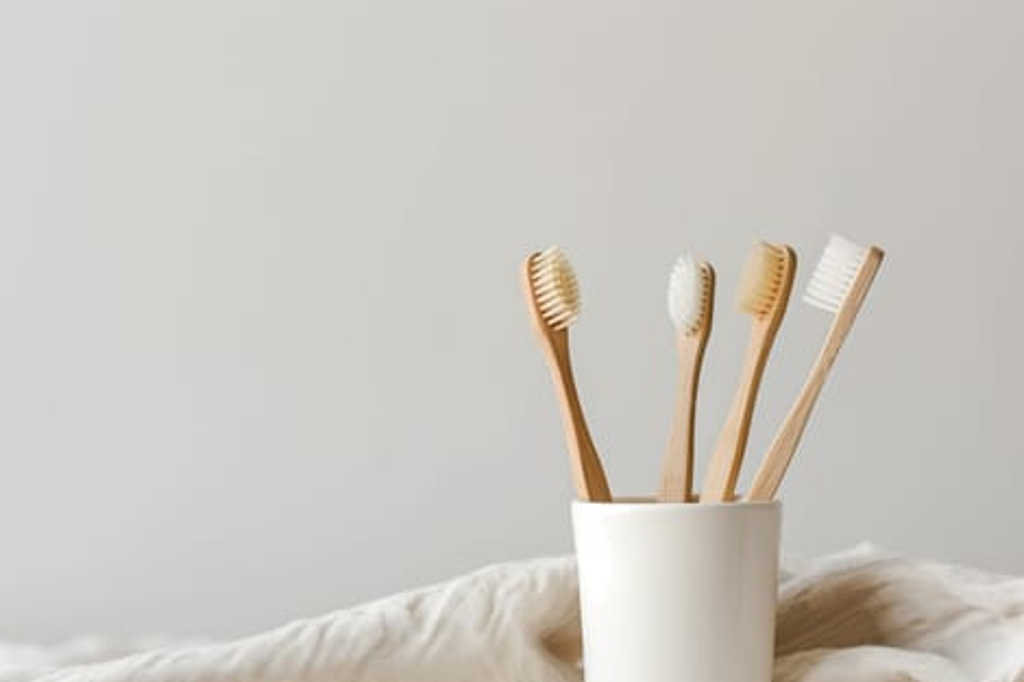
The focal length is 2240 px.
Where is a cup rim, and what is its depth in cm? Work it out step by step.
Pixel: (659, 506)
Edges: (571, 504), (781, 506)
Size in the image = sqrt((781 - 571)**2 + (506 - 504)**2) = 210 px
Physical size ~ 8.0 cm
Distance from the camera = focal length * physical size / size in the image = 2240 * 8.0 / 210 = 85.3 cm
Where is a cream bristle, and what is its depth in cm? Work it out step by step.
Pixel: (554, 288)
Edges: (547, 249), (565, 327)
Size in the image = sqrt((565 - 547)**2 + (327 - 249)**2) = 80 px
Physical size ~ 3.1 cm
Distance from the camera = focal length * physical size / size in the image = 2240 * 3.1 / 80 = 86.8 cm
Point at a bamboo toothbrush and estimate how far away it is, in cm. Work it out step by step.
Pixel: (844, 303)
Edges: (763, 500), (857, 247)
Size in the image = sqrt((857 - 763)**2 + (500 - 247)**2) = 270 px
Physical size ~ 10.5 cm
Distance from the camera = focal length * physical size / size in the image = 2240 * 10.5 / 270 = 87.1 cm
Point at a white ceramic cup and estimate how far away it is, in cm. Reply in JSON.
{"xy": [680, 611], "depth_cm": 85.2}
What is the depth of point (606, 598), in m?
0.864
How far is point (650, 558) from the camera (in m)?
0.852
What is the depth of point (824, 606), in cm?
93.4
